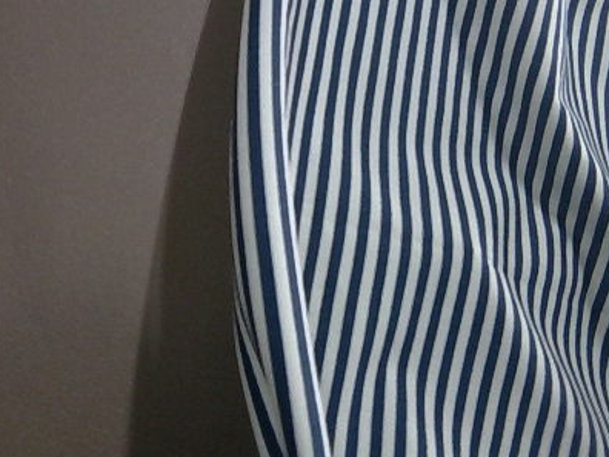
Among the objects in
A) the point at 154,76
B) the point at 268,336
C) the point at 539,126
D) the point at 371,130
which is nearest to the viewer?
the point at 268,336

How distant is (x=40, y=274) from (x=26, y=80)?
45mm

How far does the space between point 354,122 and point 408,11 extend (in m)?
0.042

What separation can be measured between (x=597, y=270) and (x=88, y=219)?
16.3 centimetres

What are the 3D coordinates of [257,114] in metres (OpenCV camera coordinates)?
(-0.011, -0.027, 0.167)

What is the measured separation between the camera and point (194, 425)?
0.173 m

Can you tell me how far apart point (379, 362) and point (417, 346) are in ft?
0.042

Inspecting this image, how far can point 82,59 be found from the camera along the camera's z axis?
0.170m

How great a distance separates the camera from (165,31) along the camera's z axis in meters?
0.182

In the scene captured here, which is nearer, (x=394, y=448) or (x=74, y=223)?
(x=74, y=223)

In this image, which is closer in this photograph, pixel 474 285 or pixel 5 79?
pixel 5 79

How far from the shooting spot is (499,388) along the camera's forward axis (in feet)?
0.691

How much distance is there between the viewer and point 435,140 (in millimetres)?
217

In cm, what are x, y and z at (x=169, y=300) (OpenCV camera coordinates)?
(-3.3, 1.8, 17.4)

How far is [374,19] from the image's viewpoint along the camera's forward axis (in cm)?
21.3

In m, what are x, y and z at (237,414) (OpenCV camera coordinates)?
(-0.017, 0.046, 0.179)

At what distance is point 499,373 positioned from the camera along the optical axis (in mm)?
210

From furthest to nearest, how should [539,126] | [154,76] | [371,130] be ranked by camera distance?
[539,126], [371,130], [154,76]

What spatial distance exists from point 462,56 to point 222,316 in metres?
0.113

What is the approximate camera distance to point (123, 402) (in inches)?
6.52

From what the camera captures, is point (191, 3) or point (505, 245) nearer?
point (191, 3)

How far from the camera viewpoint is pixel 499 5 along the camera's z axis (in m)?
0.227

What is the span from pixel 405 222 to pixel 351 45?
0.177ft
